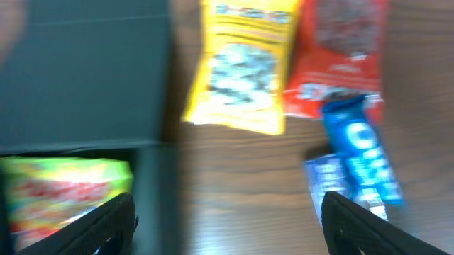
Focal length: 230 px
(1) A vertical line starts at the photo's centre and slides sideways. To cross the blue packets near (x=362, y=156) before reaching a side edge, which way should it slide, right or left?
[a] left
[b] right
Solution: b
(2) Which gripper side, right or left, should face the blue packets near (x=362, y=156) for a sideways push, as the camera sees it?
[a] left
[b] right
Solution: b
